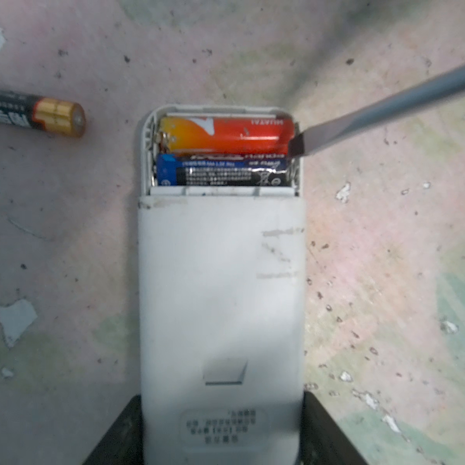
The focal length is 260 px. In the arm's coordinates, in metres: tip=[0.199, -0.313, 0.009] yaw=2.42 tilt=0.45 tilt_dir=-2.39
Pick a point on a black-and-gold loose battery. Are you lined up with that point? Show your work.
Black-and-gold loose battery: pixel (14, 109)
Spot straight below the gripper: (218, 405)
Error right in the image ≈ -0.067 m
Error up in the image ≈ 0.096 m
Image right, in the arm's axes = (cos(yaw), sin(yaw)) = (cos(2.42), sin(2.42)) = (-0.751, 0.661)
Image up, in the arm's axes = (-sin(yaw), cos(yaw)) = (-0.661, -0.751)
Move = error right × image right + error up × image up = -0.067 × (-0.751, 0.661) + 0.096 × (-0.661, -0.751) = (-0.013, -0.116) m
Target = tip + move = (0.199, -0.313) + (-0.013, -0.116) = (0.186, -0.429) m
Distance to move = √((-0.013)² + (-0.116)²) = 0.117 m
Lined up (within 0.02 m)? 0.117 ≥ 0.02, so no
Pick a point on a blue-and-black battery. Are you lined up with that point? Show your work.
Blue-and-black battery: pixel (221, 171)
Spot straight below the gripper: (218, 405)
Error right in the image ≈ 0.001 m
Error up in the image ≈ 0.075 m
Image right, in the arm's axes = (cos(yaw), sin(yaw)) = (cos(2.42), sin(2.42)) = (-0.751, 0.661)
Image up, in the arm's axes = (-sin(yaw), cos(yaw)) = (-0.661, -0.751)
Move = error right × image right + error up × image up = 0.001 × (-0.751, 0.661) + 0.075 × (-0.661, -0.751) = (-0.050, -0.056) m
Target = tip + move = (0.199, -0.313) + (-0.050, -0.056) = (0.149, -0.369) m
Distance to move = √((-0.050)² + (-0.056)²) = 0.075 m
Lined up (within 0.02 m)? 0.075 ≥ 0.02, so no
